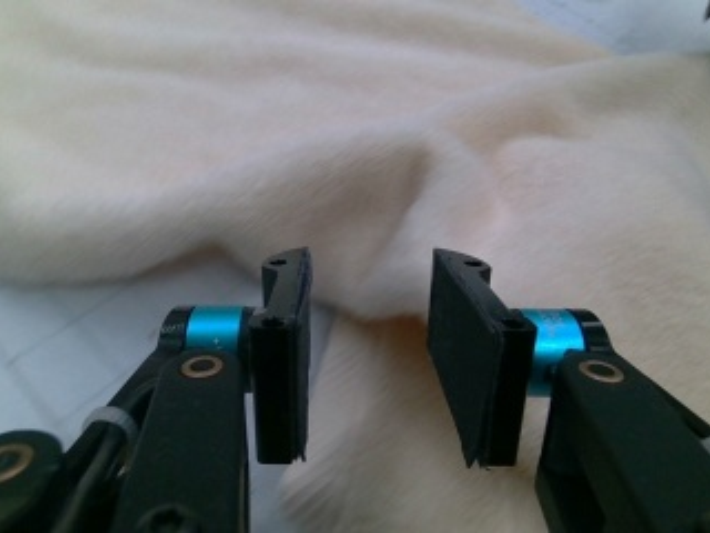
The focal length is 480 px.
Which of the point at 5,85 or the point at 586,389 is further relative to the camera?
the point at 5,85

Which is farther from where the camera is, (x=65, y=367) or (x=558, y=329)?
(x=65, y=367)

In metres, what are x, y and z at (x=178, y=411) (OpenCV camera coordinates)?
(-0.023, 0.019, 0.060)

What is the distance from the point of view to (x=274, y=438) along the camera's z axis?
7.7 centimetres

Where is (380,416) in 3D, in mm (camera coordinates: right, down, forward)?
(7, 44, 142)

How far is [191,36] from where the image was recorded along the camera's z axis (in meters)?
0.232

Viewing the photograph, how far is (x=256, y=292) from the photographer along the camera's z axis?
15.7 centimetres

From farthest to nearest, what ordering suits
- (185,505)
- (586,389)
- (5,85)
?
(5,85) > (586,389) > (185,505)

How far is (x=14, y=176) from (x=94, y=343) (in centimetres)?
7.4

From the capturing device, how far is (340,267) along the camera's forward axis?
15.0 centimetres

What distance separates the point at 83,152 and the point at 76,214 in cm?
4.1

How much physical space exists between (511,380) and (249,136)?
160 millimetres

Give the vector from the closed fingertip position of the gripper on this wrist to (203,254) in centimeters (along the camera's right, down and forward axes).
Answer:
(-5.4, -1.2, 4.8)

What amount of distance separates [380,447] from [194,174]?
0.120 metres

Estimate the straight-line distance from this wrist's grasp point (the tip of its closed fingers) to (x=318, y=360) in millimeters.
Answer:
39

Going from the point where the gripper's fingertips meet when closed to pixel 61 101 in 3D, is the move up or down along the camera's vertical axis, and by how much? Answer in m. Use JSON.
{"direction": "up", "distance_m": 0.075}

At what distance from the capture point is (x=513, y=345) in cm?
7.6

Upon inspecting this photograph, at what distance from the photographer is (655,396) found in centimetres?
6.8

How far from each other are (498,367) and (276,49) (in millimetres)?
216

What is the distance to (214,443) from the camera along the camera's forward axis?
0.056 metres

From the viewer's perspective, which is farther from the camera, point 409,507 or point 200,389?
point 409,507

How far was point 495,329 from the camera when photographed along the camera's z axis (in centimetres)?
7.7

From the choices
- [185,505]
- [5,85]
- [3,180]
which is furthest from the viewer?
[5,85]

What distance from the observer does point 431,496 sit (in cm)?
13.7

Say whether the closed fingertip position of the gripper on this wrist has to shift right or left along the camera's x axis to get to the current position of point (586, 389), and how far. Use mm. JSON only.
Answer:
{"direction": "right", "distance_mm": 30}

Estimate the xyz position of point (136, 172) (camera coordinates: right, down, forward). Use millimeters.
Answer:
(-83, -36, 176)

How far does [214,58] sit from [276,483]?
19.1 centimetres
